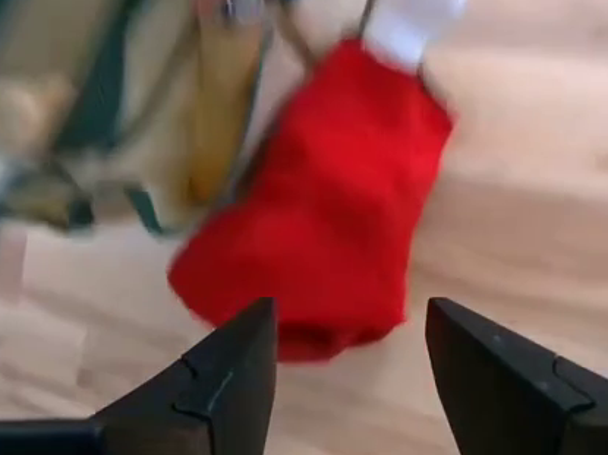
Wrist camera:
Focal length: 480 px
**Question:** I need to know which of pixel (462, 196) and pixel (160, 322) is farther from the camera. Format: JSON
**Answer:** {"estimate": "pixel (160, 322)"}

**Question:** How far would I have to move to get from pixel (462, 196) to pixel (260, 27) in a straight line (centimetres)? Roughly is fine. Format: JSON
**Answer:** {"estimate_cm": 13}

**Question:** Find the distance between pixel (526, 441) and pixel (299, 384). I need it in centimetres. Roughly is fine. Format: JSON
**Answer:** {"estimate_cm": 18}

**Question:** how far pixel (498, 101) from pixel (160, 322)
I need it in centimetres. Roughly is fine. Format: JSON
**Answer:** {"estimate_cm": 20}

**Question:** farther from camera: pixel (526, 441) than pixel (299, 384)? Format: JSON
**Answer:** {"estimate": false}

